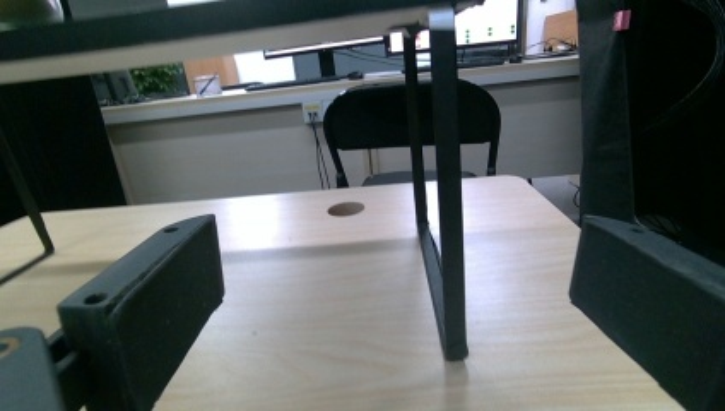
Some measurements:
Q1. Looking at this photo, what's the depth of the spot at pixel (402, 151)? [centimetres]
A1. About 153.0 centimetres.

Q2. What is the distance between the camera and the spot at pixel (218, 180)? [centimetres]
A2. About 165.8 centimetres.

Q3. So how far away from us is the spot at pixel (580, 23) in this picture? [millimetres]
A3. About 1196 millimetres.

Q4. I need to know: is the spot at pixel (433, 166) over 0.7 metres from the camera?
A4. Yes.

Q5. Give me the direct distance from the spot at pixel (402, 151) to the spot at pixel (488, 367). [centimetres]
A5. About 134.4 centimetres.

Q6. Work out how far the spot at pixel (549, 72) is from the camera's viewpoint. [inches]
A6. About 56.9 inches.

